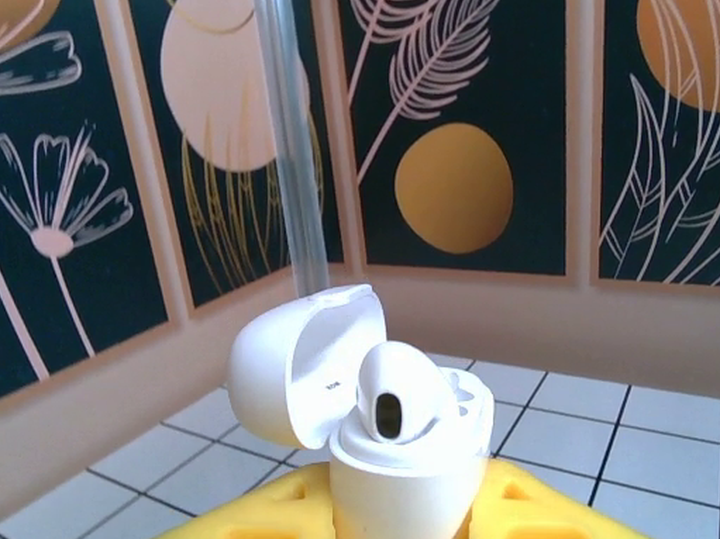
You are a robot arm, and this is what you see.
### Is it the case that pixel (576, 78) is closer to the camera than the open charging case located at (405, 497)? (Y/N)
N.

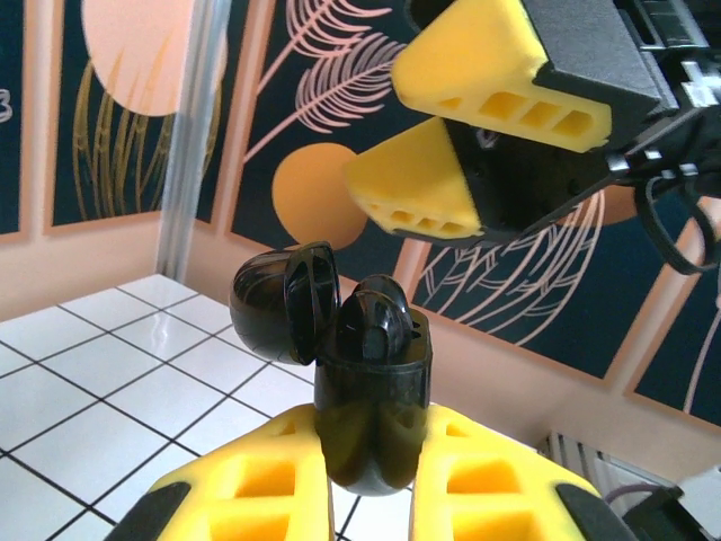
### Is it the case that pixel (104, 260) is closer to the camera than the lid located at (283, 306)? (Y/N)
N.

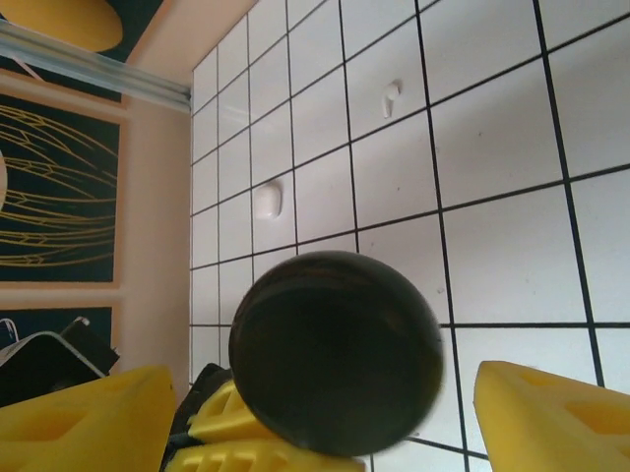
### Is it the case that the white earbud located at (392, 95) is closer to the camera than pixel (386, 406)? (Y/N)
N.

